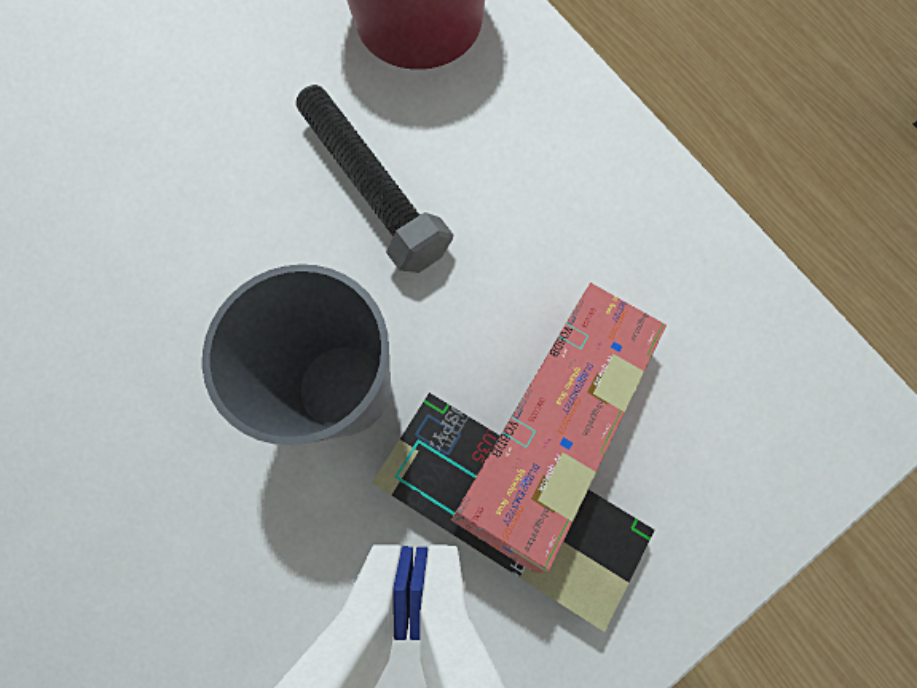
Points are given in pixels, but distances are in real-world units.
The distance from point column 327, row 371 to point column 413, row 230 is 8.7 cm.
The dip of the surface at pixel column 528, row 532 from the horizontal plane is 12°.
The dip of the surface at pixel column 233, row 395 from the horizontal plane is 82°.
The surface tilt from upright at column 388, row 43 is 5°.
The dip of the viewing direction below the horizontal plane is 75°.
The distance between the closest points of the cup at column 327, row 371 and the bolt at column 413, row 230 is 4.1 cm.
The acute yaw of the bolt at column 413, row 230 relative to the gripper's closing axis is 54°.
